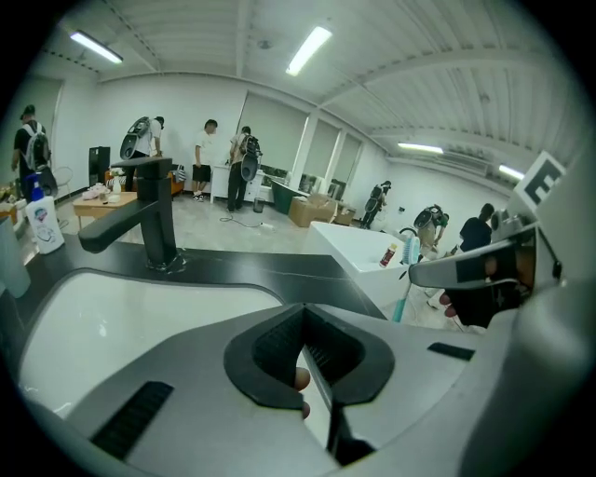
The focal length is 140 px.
i need the depth for point (190, 187)
=> 2.55 metres.
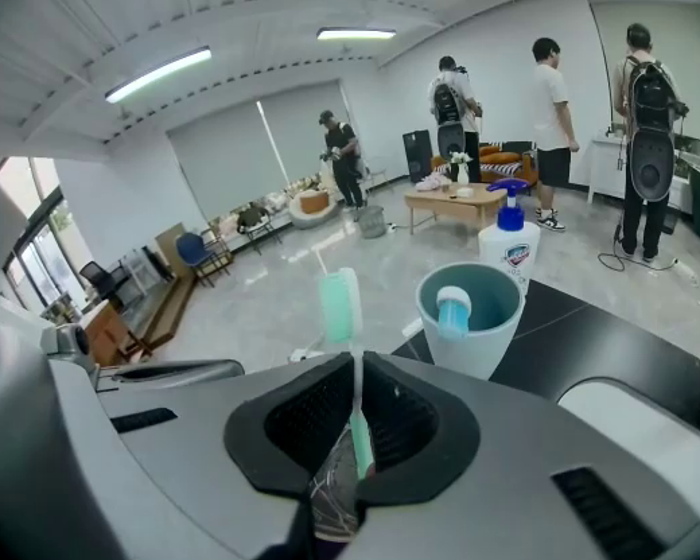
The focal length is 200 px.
i need the depth for the blue cap at (510, 218)
=> 0.18 metres.
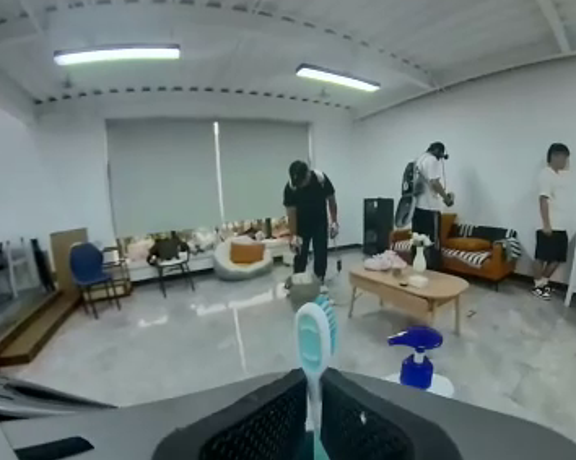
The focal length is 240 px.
i need the depth for point (148, 103)
=> 3.36 metres.
